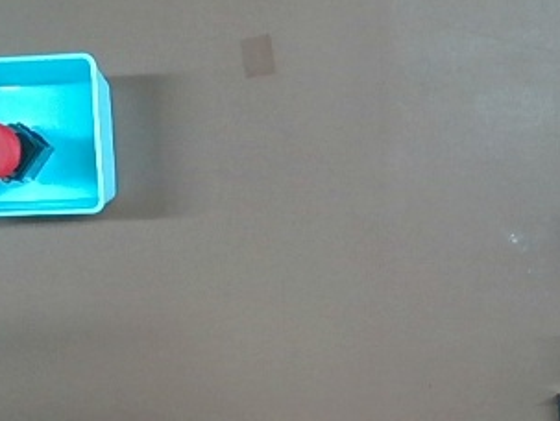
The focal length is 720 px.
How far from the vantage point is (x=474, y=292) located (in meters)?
0.58

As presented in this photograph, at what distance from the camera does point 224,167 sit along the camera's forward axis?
22.58 inches

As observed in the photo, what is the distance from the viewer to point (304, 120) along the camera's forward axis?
1.879ft

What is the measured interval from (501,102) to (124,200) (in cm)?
30.3

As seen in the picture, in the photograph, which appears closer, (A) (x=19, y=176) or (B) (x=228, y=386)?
(A) (x=19, y=176)

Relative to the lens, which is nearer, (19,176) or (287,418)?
(19,176)

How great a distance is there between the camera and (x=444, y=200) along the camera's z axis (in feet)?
1.89

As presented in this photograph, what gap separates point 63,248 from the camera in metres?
0.57

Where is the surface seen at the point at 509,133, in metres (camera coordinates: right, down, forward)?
(0.177, -0.057, 0.574)

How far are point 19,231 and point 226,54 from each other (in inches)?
8.54

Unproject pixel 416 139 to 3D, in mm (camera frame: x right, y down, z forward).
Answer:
(106, -53, 574)

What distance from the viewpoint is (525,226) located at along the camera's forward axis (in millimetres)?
576

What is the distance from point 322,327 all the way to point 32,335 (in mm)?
239

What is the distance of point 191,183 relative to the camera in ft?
1.88

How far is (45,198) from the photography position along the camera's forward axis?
573 mm

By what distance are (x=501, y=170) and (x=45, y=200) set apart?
36.1 cm

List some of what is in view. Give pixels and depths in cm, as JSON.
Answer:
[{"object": "cyan bin", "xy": [69, 174], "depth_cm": 57.3}]
